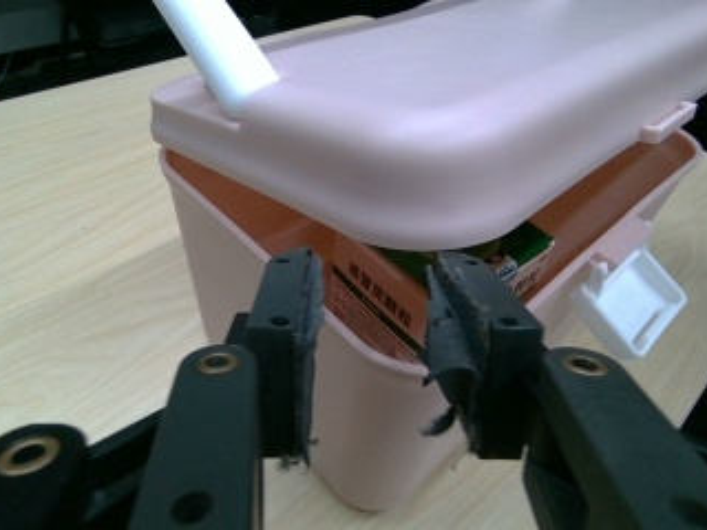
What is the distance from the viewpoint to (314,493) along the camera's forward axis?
22.4 centimetres

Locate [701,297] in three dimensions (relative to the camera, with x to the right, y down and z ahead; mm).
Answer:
(247, 23, 348)

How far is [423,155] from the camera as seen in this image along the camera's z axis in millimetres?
95

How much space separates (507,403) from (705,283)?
1.198 feet

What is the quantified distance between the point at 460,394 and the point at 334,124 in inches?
2.96

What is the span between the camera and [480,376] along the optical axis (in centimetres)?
7.6

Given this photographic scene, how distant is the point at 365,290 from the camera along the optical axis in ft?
0.82

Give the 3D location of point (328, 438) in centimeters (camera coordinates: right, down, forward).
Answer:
(-1.0, 6.9, 19.1)

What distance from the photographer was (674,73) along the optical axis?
174 millimetres

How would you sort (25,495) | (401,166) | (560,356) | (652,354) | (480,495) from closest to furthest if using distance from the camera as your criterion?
1. (25,495)
2. (560,356)
3. (401,166)
4. (480,495)
5. (652,354)

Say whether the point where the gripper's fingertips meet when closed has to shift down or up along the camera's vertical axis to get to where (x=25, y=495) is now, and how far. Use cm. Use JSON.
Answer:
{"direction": "down", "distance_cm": 1.7}

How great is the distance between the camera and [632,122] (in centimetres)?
16.3

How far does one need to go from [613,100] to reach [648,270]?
0.259 ft

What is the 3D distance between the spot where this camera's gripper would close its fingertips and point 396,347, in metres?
0.14

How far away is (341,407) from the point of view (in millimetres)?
163

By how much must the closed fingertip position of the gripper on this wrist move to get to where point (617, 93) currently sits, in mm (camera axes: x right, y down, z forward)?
(76, -60, 37)

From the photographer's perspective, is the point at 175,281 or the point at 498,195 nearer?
the point at 498,195

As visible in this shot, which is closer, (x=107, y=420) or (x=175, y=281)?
(x=107, y=420)

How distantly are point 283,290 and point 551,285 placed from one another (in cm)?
10.5

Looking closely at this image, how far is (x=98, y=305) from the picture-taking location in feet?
0.96

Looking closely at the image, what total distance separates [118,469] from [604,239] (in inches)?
6.68

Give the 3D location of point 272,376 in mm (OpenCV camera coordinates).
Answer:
(-13, 17, 74)

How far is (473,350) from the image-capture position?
79mm

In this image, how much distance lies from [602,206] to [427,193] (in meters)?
0.22

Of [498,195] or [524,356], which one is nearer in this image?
[524,356]

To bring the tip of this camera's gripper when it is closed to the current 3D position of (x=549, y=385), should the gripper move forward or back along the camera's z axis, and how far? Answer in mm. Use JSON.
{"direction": "back", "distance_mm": 46}

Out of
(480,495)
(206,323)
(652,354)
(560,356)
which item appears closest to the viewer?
(560,356)
